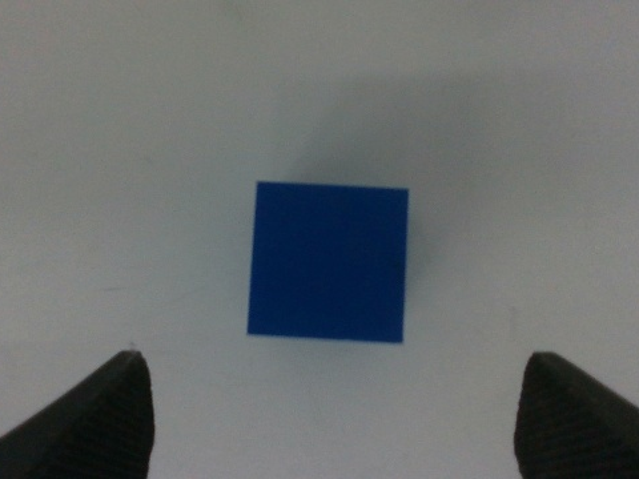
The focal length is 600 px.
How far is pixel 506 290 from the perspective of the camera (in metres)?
0.237

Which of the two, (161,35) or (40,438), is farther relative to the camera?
(161,35)

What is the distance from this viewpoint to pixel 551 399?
10.4cm

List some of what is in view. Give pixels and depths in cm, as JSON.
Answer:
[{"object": "blue cube", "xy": [328, 261], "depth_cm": 18.7}]

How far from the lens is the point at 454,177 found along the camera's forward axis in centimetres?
23.9

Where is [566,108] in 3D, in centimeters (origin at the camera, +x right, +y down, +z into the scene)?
(9.7, -5.1, 24.0)

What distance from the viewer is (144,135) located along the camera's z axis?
243mm

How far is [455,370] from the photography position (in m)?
0.236

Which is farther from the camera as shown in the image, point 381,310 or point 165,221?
point 165,221

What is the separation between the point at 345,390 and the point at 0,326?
0.141 m

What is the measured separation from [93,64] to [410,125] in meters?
0.131

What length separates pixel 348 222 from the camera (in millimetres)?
188

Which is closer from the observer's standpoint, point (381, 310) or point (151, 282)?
point (381, 310)

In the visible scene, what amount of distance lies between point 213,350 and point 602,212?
0.529 feet

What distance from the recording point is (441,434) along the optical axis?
23.6cm

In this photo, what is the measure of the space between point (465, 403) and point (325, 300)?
0.086m

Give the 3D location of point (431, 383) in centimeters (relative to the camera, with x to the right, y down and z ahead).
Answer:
(4.4, 5.6, 23.6)

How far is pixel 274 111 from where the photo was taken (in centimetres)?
24.1
